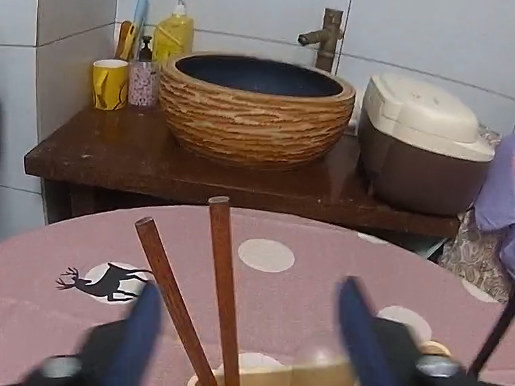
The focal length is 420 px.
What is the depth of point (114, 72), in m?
0.88
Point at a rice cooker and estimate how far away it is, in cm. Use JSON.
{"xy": [425, 146], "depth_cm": 59.5}
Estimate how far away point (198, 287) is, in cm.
44.3
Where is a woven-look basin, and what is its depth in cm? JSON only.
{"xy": [256, 112], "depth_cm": 64.1}
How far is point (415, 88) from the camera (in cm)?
69.4
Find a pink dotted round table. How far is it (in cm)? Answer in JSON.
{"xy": [12, 322], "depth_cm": 34.1}
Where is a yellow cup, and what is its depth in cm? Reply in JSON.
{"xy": [110, 84], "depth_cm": 88.4}
